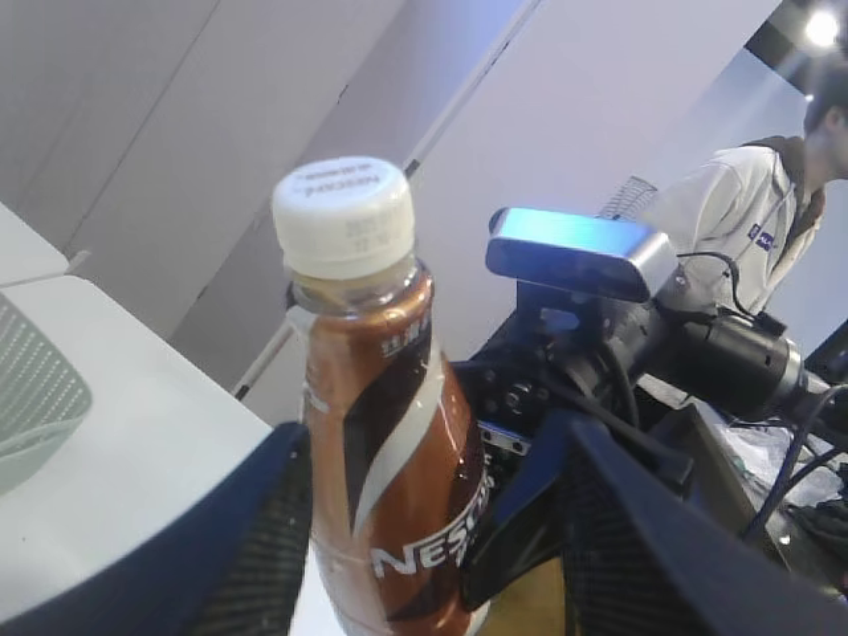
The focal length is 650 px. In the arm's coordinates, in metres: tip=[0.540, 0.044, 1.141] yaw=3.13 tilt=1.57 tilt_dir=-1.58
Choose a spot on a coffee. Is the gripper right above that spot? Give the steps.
Coffee: pixel (386, 439)
Going straight down, the gripper lands: below the image
Error right in the image ~ -0.001 m
Error up in the image ~ 0.029 m
Image right, in the arm's axes = (cos(yaw), sin(yaw)) = (cos(3.13), sin(3.13)) = (-1.000, 0.012)
Image up, in the arm's axes = (-sin(yaw), cos(yaw)) = (-0.012, -1.000)
Move = error right * image right + error up * image up = -0.001 * (-1.000, 0.012) + 0.029 * (-0.012, -1.000) = (0.001, -0.029) m
New position = tip + move = (0.540, 0.044) + (0.001, -0.029) = (0.541, 0.015) m
Length of the move = sqrt(0.001**2 + (-0.029)**2) = 0.029 m
Lined up (within 0.02 m)? 0.029 >= 0.02, so no
